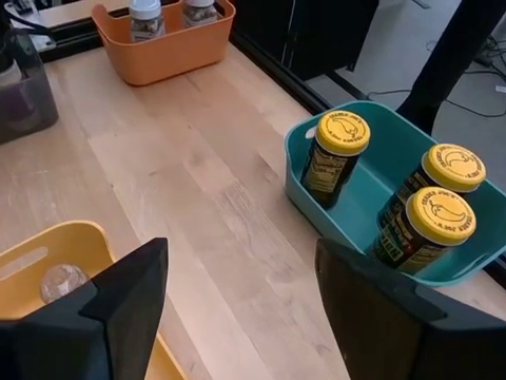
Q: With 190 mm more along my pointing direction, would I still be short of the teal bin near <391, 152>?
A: yep
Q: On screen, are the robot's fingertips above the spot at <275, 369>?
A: yep
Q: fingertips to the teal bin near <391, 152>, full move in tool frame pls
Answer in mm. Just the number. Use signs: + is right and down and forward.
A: 202, 42, 296
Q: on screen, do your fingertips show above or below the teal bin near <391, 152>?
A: below
